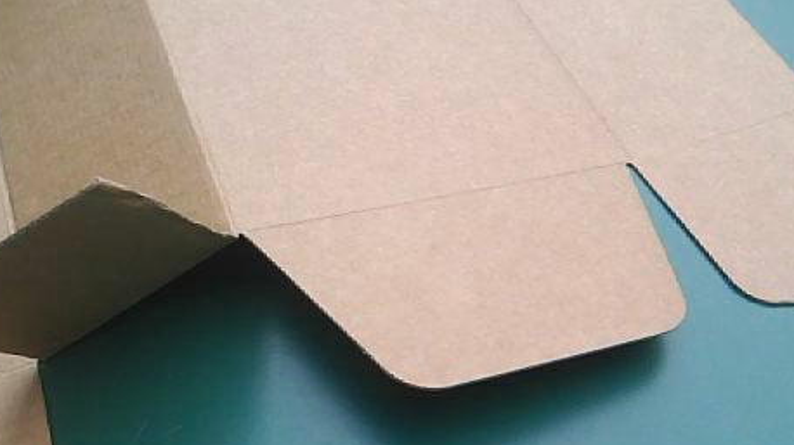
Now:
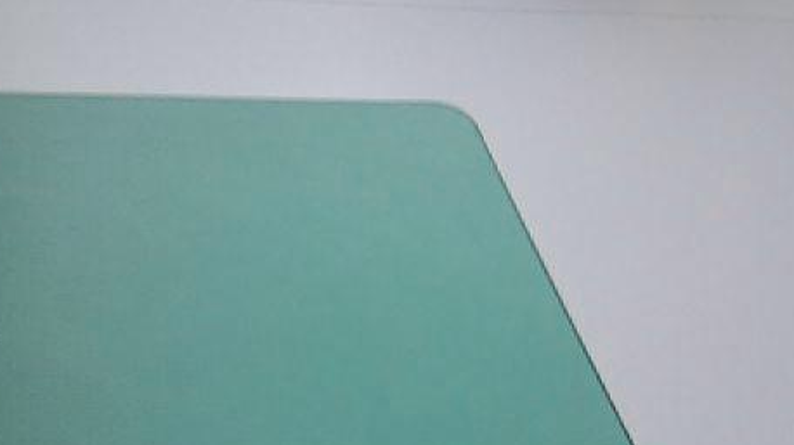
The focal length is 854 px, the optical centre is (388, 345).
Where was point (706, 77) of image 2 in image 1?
out of view
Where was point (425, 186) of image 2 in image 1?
out of view
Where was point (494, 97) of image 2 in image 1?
out of view
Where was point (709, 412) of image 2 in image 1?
out of view
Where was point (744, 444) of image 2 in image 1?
out of view
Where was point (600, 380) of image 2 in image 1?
out of view
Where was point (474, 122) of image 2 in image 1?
out of view
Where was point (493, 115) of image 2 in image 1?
out of view
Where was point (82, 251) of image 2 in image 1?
out of view
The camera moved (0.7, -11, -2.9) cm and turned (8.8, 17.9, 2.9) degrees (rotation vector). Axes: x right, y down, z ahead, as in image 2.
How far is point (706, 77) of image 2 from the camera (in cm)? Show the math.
Match in image 1: out of view, so can't triangulate
Depth ≈ 83.4 cm
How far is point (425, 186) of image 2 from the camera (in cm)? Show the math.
Match in image 1: out of view, so can't triangulate
Depth ≈ 64.1 cm
